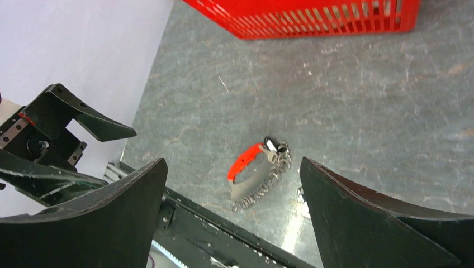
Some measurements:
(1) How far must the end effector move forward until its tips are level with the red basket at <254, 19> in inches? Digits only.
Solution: 16.4
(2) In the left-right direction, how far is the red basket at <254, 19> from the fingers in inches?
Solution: right: 1.7
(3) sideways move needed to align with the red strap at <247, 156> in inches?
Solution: right: 1.2
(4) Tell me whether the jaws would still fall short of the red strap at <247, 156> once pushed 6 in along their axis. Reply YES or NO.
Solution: YES
